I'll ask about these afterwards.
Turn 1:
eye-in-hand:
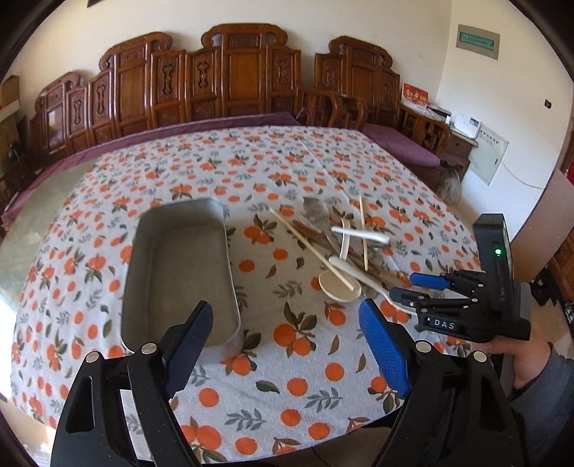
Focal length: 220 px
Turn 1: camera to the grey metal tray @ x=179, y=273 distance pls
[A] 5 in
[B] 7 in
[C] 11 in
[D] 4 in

C

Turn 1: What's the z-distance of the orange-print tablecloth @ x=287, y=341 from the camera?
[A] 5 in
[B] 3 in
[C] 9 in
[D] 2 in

C

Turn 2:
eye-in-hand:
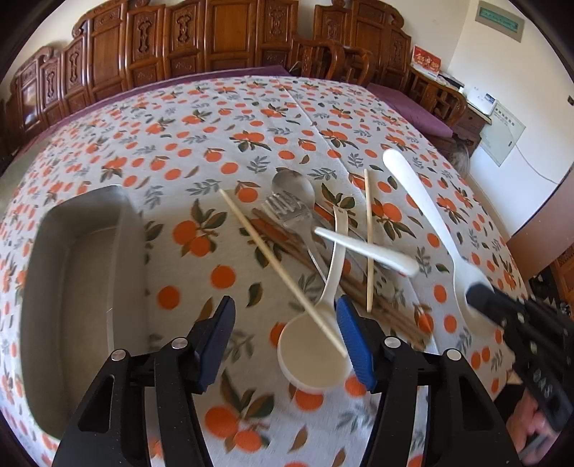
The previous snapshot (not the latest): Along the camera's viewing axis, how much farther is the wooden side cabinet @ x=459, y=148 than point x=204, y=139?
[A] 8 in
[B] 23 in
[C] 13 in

B

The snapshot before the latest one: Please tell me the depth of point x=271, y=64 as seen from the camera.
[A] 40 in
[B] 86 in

A

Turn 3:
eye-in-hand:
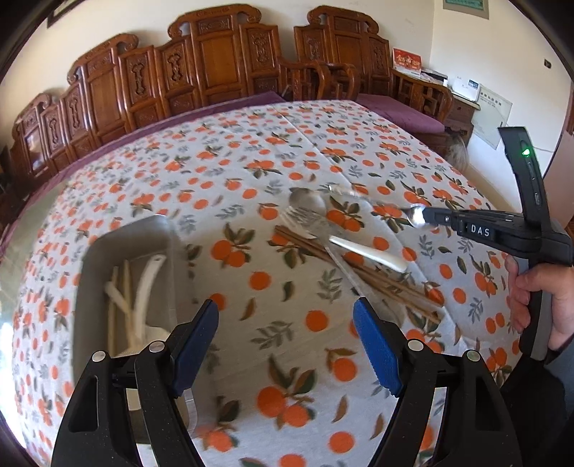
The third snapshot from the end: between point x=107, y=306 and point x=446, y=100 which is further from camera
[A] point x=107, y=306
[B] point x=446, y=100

B

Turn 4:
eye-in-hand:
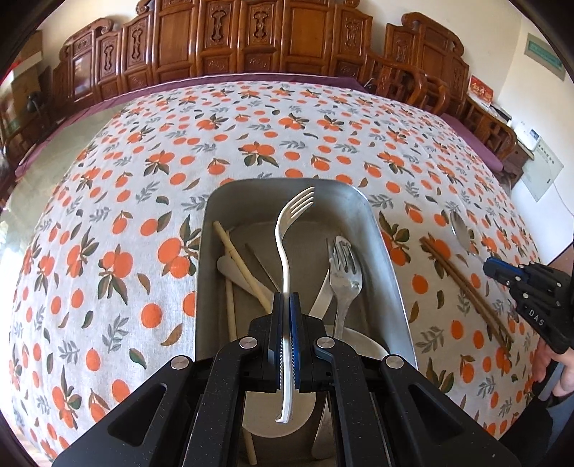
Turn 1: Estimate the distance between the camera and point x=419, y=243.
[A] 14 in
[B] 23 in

A

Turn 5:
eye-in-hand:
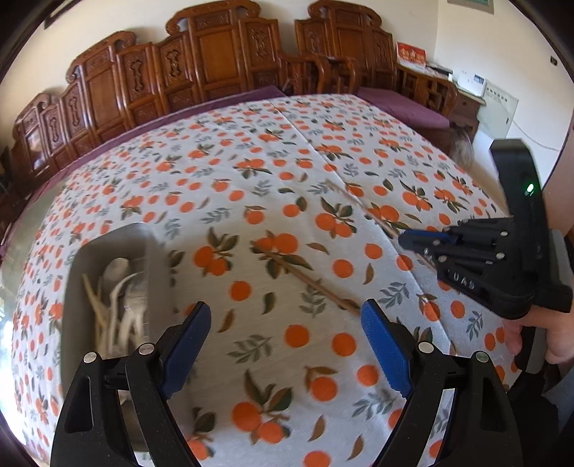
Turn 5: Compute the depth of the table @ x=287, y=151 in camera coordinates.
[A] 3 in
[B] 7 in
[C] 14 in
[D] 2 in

C

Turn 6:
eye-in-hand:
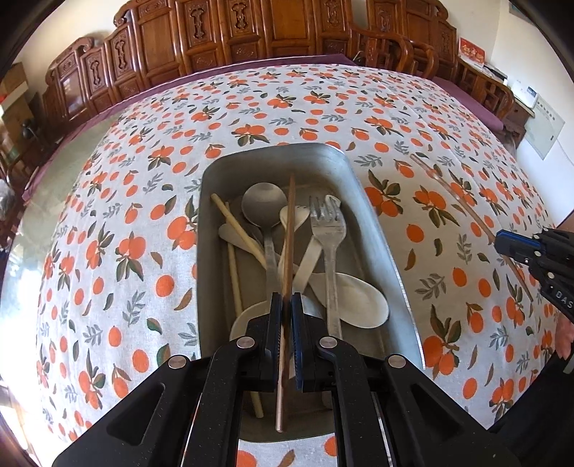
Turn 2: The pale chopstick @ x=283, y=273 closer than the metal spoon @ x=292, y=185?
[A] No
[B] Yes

B

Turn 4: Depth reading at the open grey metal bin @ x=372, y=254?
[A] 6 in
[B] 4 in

A

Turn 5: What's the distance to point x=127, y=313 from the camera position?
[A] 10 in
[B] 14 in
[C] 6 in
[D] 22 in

C

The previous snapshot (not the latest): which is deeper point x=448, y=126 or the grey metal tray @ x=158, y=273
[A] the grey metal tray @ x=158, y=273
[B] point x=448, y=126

B

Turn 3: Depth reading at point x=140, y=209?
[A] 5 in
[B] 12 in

B

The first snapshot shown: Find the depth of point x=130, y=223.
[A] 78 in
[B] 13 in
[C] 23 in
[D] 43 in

B

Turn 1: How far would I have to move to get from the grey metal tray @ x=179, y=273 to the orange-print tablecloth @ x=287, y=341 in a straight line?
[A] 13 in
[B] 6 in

B

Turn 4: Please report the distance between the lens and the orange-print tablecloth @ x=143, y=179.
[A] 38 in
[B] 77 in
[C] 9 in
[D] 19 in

C

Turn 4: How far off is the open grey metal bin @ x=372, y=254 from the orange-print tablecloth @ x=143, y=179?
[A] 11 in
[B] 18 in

A

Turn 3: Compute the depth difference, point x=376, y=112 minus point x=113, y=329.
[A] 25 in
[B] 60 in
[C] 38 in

A

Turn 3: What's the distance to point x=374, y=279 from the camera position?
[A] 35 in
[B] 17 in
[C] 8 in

C

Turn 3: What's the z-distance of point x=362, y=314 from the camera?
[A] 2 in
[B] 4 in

B

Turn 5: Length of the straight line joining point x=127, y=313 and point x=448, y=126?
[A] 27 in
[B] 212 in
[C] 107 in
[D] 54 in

D

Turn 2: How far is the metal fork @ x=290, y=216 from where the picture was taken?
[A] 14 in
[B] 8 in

B

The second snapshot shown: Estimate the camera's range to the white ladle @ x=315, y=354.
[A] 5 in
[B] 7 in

A

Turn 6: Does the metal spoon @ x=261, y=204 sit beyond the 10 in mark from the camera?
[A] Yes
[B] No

B

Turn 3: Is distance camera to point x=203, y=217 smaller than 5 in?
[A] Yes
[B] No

B

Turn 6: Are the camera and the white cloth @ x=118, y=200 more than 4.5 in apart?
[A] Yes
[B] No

A

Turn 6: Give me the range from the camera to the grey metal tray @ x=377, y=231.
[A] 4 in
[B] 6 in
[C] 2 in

B

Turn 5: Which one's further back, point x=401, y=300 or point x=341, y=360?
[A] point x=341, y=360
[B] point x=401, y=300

B

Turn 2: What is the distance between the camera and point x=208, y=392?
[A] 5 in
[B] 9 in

A

